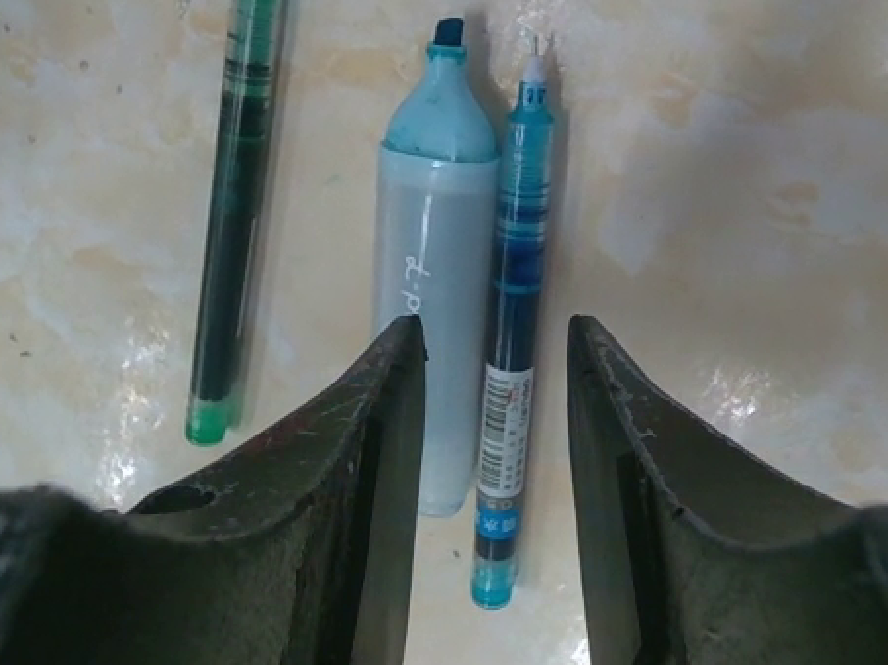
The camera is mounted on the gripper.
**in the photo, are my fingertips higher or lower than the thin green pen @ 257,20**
lower

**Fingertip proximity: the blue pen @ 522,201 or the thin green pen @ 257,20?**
blue pen

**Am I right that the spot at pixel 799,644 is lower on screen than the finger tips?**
yes

